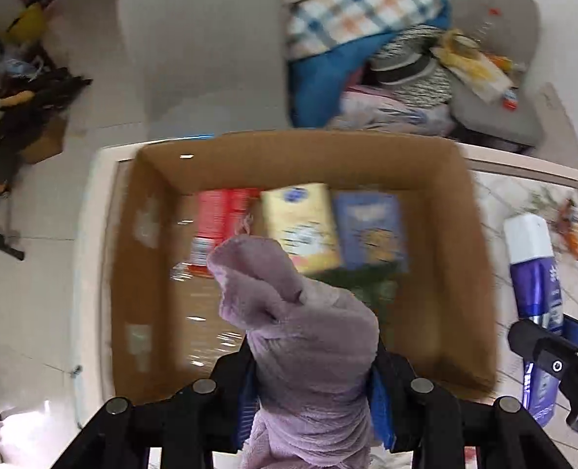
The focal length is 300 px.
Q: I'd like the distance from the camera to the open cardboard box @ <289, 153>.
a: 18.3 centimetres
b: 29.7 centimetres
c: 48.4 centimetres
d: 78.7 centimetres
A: b
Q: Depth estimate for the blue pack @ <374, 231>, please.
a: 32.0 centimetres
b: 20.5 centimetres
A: a
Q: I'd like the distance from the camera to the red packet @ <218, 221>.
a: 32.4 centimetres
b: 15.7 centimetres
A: a
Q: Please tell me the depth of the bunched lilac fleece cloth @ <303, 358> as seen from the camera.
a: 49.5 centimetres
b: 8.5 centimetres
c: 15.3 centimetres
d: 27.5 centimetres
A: b
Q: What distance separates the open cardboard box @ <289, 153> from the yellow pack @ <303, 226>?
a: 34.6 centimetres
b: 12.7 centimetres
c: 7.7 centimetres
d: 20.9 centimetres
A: c
